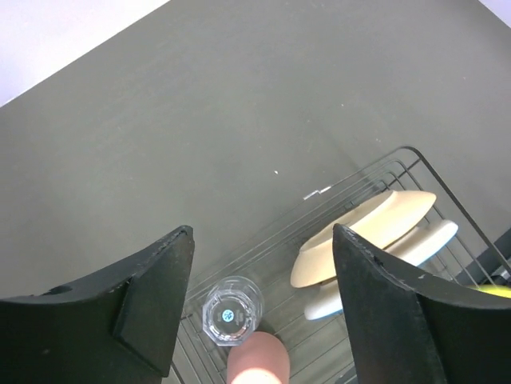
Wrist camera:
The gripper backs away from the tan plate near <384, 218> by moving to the left.
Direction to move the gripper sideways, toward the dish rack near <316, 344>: right.
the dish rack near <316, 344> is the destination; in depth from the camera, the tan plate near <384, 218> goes farther
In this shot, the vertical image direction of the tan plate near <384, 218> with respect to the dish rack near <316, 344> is up.
